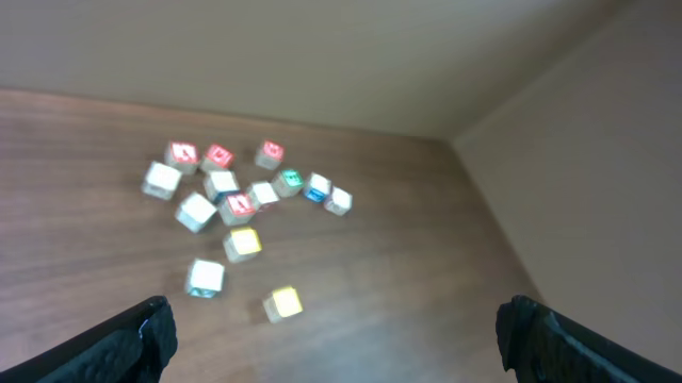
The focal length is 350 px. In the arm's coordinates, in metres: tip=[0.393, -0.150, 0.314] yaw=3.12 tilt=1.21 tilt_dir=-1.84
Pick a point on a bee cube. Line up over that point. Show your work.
Bee cube: pixel (282, 306)
Spot straight below the gripper: below the picture
Error right in the picture ~ 0.114 m
Error up in the picture ~ 0.119 m
Picture right, in the arm's axes = (cos(yaw), sin(yaw)) = (cos(3.12), sin(3.12)) = (-1.000, 0.022)
Picture up, in the arm's axes = (-sin(yaw), cos(yaw)) = (-0.022, -1.000)
Move = error right * picture right + error up * picture up = 0.114 * (-1.000, 0.022) + 0.119 * (-0.022, -1.000) = (-0.117, -0.116) m
Goal = tip + move = (0.393, -0.150) + (-0.117, -0.116) = (0.276, -0.266) m
Length of the move = sqrt((-0.117)**2 + (-0.116)**2) = 0.165 m
Already lined up (within 0.02 m)? 0.165 >= 0.02, so no
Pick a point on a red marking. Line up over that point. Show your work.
Red marking: pixel (218, 154)
Spot straight below the gripper: below the picture
Error right in the picture ~ -0.009 m
Error up in the picture ~ 0.302 m
Picture right, in the arm's axes = (cos(yaw), sin(yaw)) = (cos(3.12), sin(3.12)) = (-1.000, 0.022)
Picture up, in the arm's axes = (-sin(yaw), cos(yaw)) = (-0.022, -1.000)
Move = error right * picture right + error up * picture up = -0.009 * (-1.000, 0.022) + 0.302 * (-0.022, -1.000) = (0.002, -0.302) m
Goal = tip + move = (0.393, -0.150) + (0.002, -0.302) = (0.395, -0.452) m
Length of the move = sqrt(0.002**2 + (-0.302)**2) = 0.302 m
Already lined up (within 0.02 m)? 0.302 >= 0.02, so no
